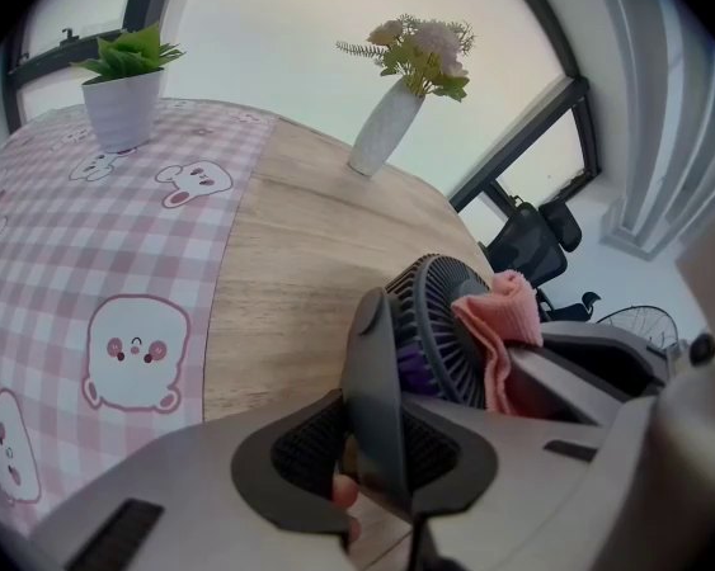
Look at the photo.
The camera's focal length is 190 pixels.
Prompt: From the camera, how far is the cloth seen at (501, 334)? Give it in inches.
Response: 3.2 inches, roughly.

Prompt: Quick one: depth of the grille seen at (450, 329)? Give it in inches.
Response: 3.9 inches.

Prompt: Could you estimate how far the surface at (382, 157) is from the camera? Give it in inches.
Response: Roughly 13.0 inches.

Prompt: which is nearer, the surface at (325, 171) or the surface at (401, 311)
Response: The nearer one is the surface at (401, 311).

Prompt: Give me the depth of the surface at (277, 369). Give it in inches.
Response: Depth: 4.6 inches.

Prompt: Let me know how far beyond the surface at (484, 432) the surface at (452, 291) sits along the viewing direction. Give it in inches.
Response: Looks like 2.8 inches.

Prompt: How far from the camera would you say the surface at (534, 349) is? Give it in inches.
Response: The depth is 2.8 inches.

Prompt: If you stretched a string from the grille seen at (450, 329) straight to the cloth seen at (501, 334), how long would it be? Give it in inches.
Response: Straight line: 1.1 inches.

